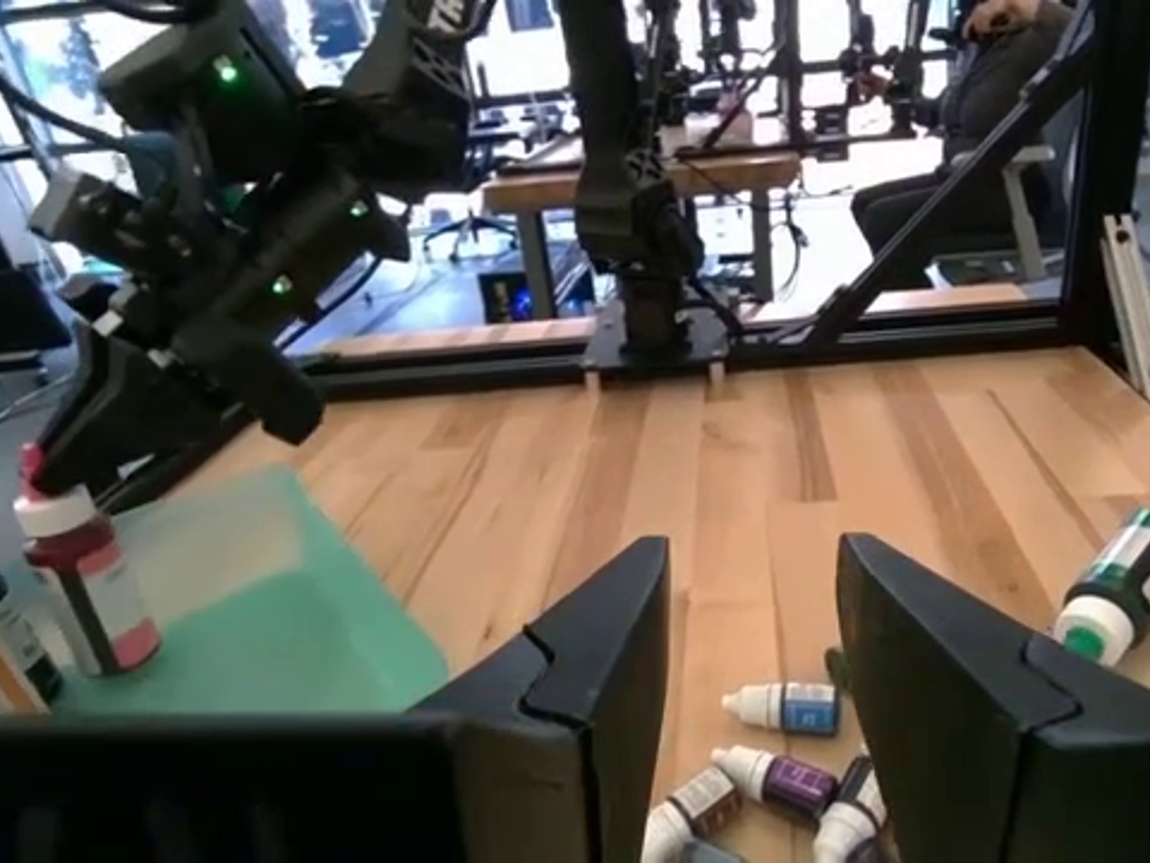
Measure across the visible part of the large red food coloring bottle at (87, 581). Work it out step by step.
Real span ≈ 12.1 cm
Opposite edges: (25, 446), (129, 670)
Apparent span = √((129 − 25)² + (670 − 446)²) = 247 px
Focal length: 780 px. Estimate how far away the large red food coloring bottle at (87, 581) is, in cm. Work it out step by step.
Distance = focal length × real span / apparent span = 780 × 12.1 / 247 = 38.2 cm
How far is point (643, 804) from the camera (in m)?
0.085
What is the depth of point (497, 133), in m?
3.664
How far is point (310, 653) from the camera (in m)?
0.393
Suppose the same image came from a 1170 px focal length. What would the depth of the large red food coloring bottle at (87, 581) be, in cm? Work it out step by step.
Distance = focal length × real span / apparent span = 1170 × 12.1 / 247 = 57.3 cm
